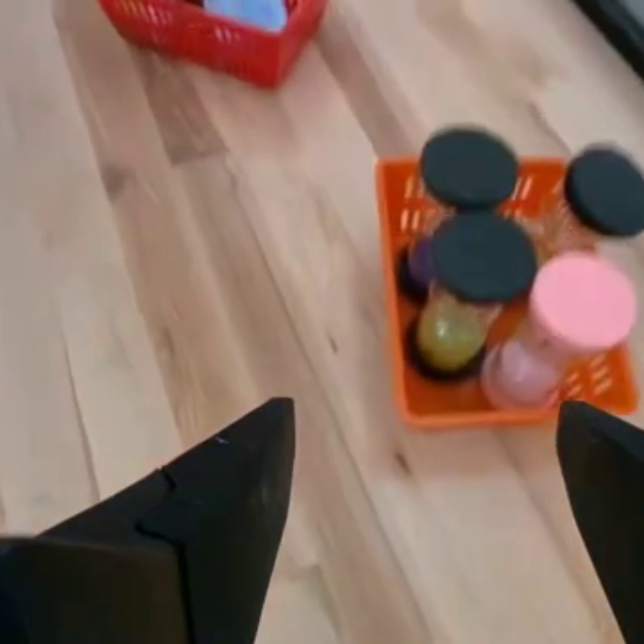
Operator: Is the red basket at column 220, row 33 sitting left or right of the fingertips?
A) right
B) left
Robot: B
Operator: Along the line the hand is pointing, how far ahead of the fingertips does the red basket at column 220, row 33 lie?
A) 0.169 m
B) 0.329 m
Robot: B
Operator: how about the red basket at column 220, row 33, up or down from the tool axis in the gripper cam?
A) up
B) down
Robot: A
